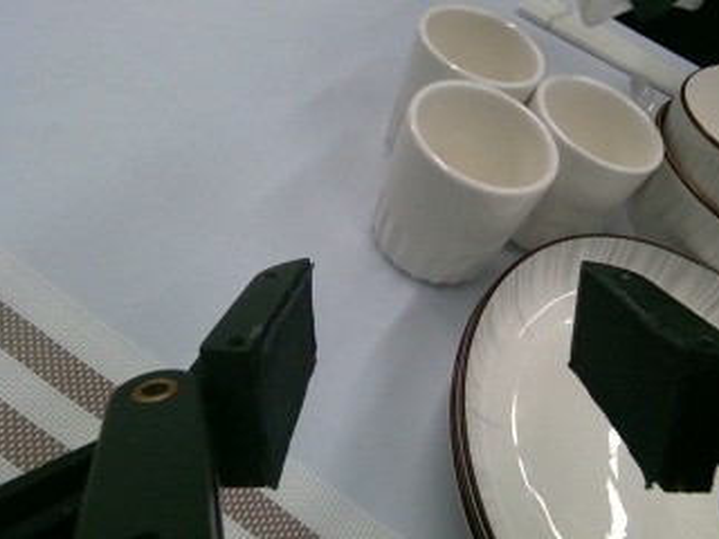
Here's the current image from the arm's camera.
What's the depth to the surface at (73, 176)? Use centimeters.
The surface at (73, 176) sits about 21.9 centimeters away.
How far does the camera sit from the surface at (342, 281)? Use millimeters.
About 218 millimeters.
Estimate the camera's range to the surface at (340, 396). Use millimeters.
189 millimeters from the camera.
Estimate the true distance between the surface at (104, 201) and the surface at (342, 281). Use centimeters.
Close to 10.6 centimeters.
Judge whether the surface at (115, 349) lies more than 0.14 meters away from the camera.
yes
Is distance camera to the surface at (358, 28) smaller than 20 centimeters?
no
